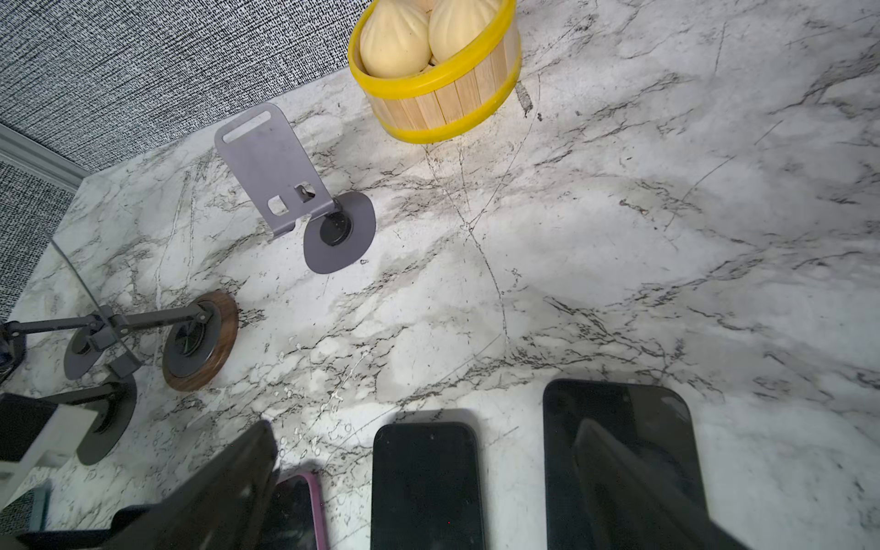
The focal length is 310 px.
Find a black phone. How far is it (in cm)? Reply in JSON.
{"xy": [423, 485], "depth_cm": 19.3}
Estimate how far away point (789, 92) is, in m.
0.21
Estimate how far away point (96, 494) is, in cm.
29.4
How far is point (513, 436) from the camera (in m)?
0.19
